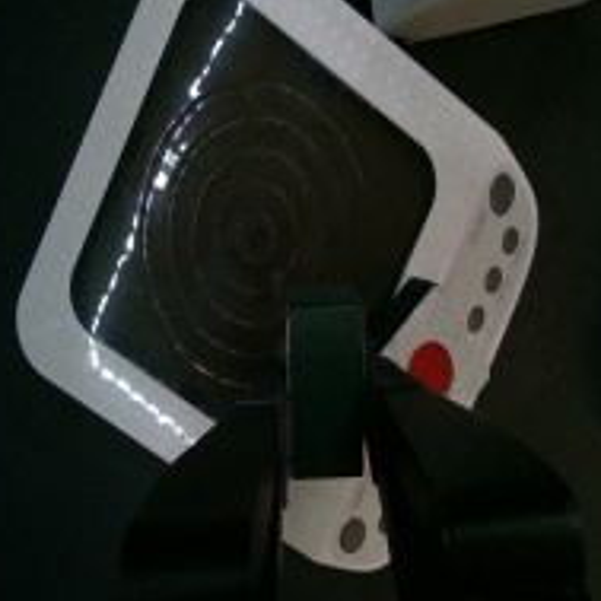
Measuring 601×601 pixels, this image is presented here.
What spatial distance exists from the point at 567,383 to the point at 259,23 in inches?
7.33

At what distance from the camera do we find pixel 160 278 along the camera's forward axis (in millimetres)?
198

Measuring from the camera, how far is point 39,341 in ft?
0.637

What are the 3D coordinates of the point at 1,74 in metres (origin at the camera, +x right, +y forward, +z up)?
(-0.116, 0.194, 0.066)

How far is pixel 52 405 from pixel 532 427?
21.5 cm

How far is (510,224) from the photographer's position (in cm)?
20.8

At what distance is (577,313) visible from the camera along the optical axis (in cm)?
23.2

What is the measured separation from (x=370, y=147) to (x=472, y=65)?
5.9cm

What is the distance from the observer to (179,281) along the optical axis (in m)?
0.199

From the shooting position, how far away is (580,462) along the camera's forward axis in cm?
23.9

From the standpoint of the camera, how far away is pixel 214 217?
7.80 inches

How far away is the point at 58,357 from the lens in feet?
0.641

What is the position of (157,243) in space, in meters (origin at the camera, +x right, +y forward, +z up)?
(-0.056, 0.197, 0.017)

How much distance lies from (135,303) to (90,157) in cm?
4.5

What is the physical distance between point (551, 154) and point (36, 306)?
225 mm

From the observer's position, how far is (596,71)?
22.4 centimetres

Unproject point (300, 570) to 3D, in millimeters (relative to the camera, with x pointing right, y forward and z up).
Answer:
(0, 226, -92)
